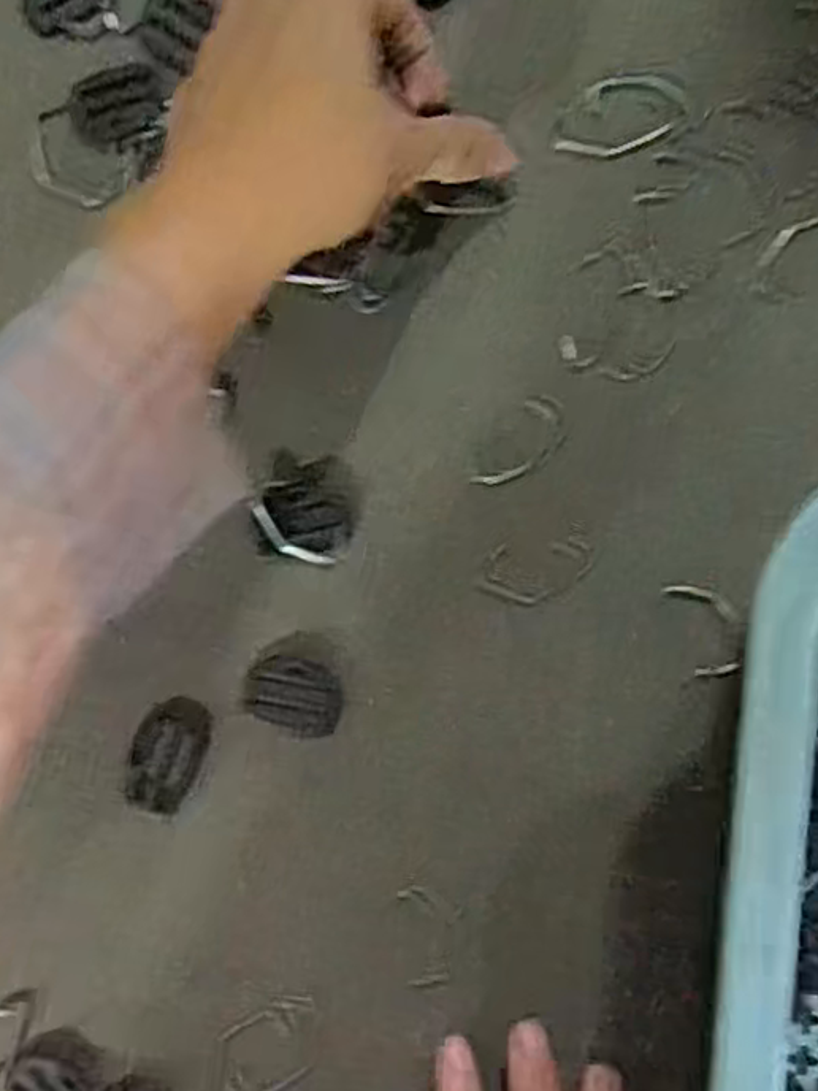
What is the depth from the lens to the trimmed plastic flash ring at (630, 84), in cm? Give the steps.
Edge pixels: (551, 143), (689, 102)
Real span parallel to the image plane ≈ 4.8 cm
Apparent span = √((689 − 551)² + (143 − 102)²) = 144 px
Focal length ≈ 1050 px
Distance from the camera = focal length × real span / apparent span = 1050 × 4.8 / 144 = 35.0 cm
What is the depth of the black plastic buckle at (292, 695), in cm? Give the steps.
Edge pixels: (241, 695), (344, 695)
Real span parallel to the image plane ≈ 3.5 cm
Apparent span = 344 − 241 = 103 px
Distance from the camera = focal length × real span / apparent span = 1050 × 3.5 / 103 = 35.7 cm
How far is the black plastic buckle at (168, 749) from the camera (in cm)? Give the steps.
Edge pixels: (190, 697), (146, 812)
Real span parallel to the image plane ≈ 4.2 cm
Apparent span = √((190 − 146)² + (812 − 697)²) = 123 px
Distance from the camera = focal length × real span / apparent span = 1050 × 4.2 / 123 = 35.9 cm
